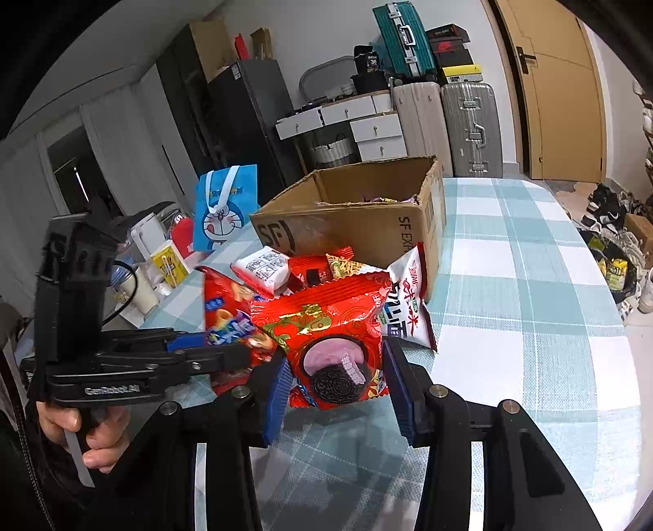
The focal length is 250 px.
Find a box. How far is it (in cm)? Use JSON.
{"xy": [358, 216], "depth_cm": 22.2}
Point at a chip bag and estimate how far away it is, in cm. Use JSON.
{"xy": [229, 314], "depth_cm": 20.9}
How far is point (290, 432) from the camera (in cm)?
18.9
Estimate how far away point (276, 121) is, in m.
2.143
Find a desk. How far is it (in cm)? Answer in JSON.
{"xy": [530, 286], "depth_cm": 22.3}
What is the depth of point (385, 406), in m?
0.185
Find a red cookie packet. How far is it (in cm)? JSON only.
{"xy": [327, 326], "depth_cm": 11.5}
